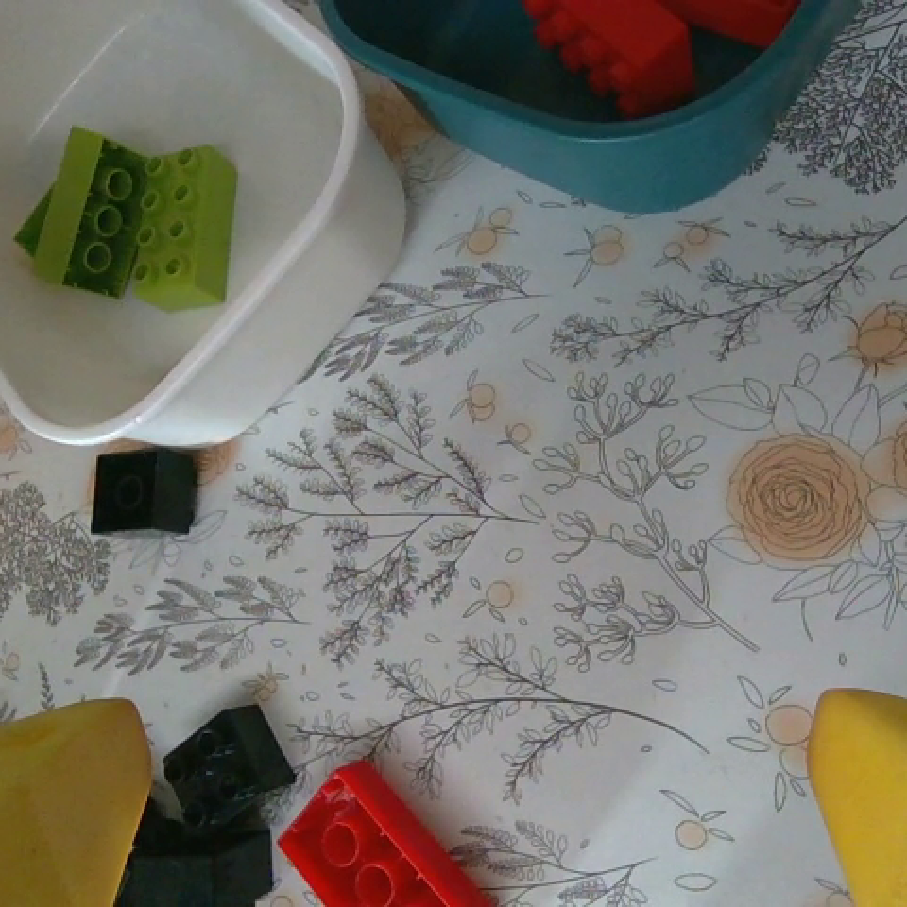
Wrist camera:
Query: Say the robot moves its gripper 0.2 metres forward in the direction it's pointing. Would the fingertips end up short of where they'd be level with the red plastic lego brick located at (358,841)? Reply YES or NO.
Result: NO
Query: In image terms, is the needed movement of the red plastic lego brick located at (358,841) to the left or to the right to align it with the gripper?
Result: Right
